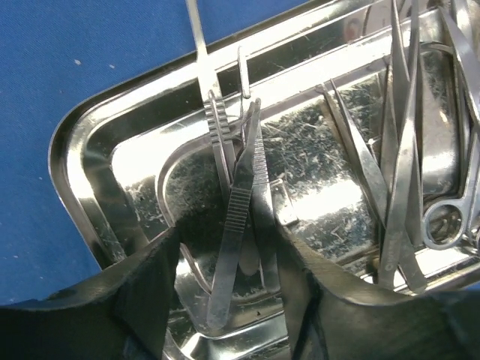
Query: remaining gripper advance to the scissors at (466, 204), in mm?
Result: About 13mm along the axis.
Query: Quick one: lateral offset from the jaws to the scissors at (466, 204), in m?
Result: From here, 0.127m right.
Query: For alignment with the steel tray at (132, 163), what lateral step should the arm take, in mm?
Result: For the steel tray at (132, 163): 46mm left.
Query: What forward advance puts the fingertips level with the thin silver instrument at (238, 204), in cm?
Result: The thin silver instrument at (238, 204) is 0.6cm ahead.
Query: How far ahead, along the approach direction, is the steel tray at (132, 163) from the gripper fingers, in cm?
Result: Something like 2.1cm.
